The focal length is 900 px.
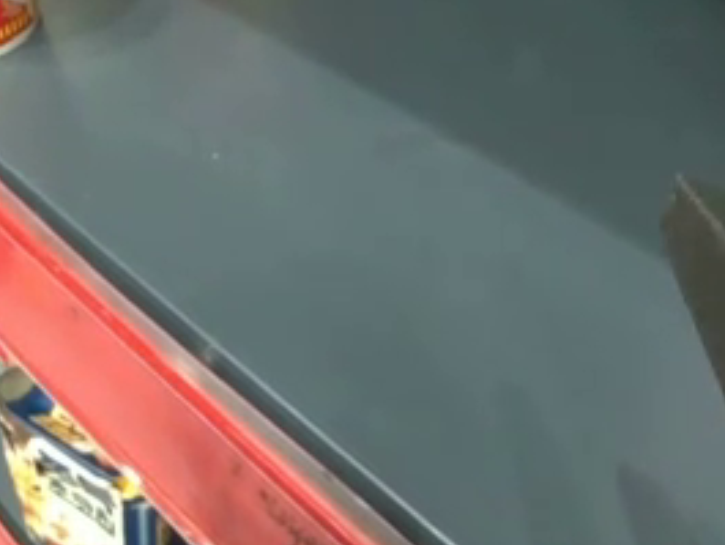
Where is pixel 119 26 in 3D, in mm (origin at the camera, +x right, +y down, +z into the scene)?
(-108, -110, 384)

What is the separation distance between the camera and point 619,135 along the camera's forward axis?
34.7 centimetres

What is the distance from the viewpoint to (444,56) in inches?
14.88

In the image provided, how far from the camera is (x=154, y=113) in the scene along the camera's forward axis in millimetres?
343

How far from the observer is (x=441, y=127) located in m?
0.346

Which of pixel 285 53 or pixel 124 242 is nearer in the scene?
pixel 124 242

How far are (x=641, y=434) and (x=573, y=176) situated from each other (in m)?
0.104

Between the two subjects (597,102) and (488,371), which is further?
(597,102)

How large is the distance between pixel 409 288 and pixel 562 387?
0.181 ft

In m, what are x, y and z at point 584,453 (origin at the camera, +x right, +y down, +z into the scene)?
(0.059, 0.049, 0.256)

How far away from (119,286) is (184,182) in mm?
51

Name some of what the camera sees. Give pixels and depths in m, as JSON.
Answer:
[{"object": "grey shelf board", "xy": [430, 253], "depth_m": 0.301}]

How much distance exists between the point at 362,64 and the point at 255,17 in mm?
58

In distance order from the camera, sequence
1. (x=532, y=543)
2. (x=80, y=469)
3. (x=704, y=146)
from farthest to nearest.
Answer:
(x=80, y=469)
(x=704, y=146)
(x=532, y=543)

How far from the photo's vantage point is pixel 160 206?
0.308 metres

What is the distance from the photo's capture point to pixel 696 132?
35.1cm

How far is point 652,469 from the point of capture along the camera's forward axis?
255 millimetres

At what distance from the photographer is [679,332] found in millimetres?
287
